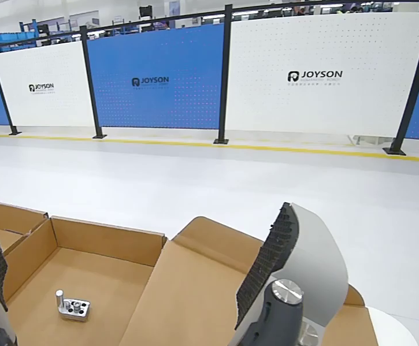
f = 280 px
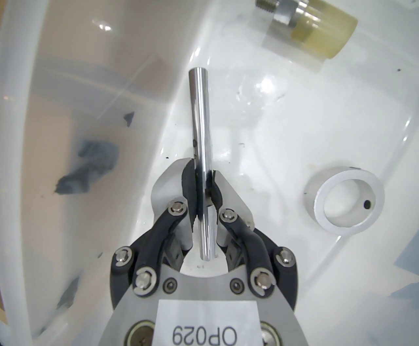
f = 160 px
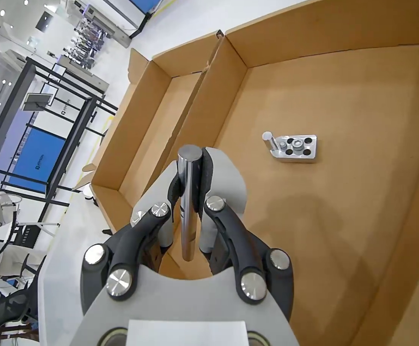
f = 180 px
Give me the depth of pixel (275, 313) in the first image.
0.08 m
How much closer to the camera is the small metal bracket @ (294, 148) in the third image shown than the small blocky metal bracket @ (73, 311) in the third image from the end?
0.14 m
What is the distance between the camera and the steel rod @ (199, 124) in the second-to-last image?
0.11 m
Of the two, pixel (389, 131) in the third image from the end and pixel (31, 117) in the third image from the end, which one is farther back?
Pixel (31, 117) in the third image from the end
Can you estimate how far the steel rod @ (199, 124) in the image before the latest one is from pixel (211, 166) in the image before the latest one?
0.03 m
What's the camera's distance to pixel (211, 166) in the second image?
0.12 m
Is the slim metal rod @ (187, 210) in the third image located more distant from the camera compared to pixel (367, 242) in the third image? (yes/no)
No
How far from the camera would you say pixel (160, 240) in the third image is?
0.08 m
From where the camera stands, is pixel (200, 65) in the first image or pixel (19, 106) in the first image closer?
Pixel (200, 65) in the first image
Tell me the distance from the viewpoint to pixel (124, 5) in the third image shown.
3.20 m
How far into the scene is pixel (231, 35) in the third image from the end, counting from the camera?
2.23 m
